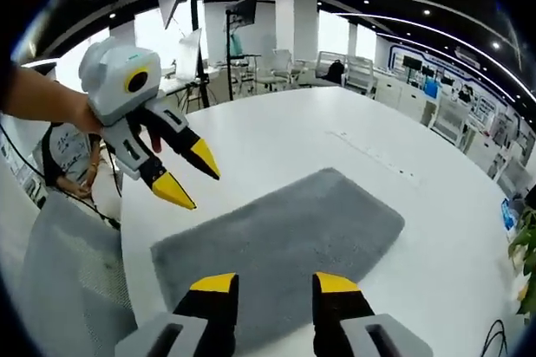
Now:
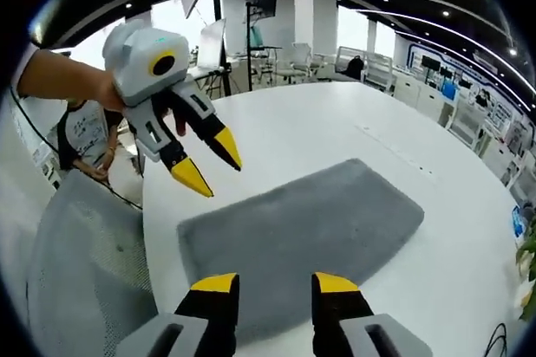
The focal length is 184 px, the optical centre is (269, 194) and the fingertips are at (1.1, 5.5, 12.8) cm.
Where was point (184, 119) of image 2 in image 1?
[159, 134]
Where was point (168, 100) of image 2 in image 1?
[142, 118]
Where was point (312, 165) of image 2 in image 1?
[291, 174]
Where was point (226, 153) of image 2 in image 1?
[204, 164]
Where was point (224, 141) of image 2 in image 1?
[200, 152]
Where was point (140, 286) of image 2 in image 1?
[124, 303]
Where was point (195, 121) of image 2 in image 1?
[170, 136]
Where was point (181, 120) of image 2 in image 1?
[156, 136]
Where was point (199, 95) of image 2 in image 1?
[172, 110]
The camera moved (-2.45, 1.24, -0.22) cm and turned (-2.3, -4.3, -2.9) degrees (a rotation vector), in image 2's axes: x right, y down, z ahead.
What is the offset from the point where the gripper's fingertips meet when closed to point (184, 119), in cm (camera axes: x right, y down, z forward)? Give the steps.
Same point in image 1: (159, 134)
Lens distortion: too large to triangulate
Depth by eye ~ 19.7 cm
Right of the camera ~ -10.6 cm
Down from the camera ~ -9.3 cm
Offset = (right, down, depth) - fingertips = (-10.6, -9.3, 19.7) - (1.1, 5.5, 12.8) = (-11.7, -14.8, 6.9) cm
Between the fingers? no
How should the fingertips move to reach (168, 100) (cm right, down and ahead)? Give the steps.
Same point in image 1: (142, 118)
Lens distortion: too large to triangulate
Depth by eye ~ 17.8 cm
Right of the camera ~ -12.3 cm
Down from the camera ~ -11.4 cm
Offset = (right, down, depth) - fingertips = (-12.3, -11.4, 17.8) - (1.1, 5.5, 12.8) = (-13.4, -16.9, 5.0) cm
Between the fingers? no
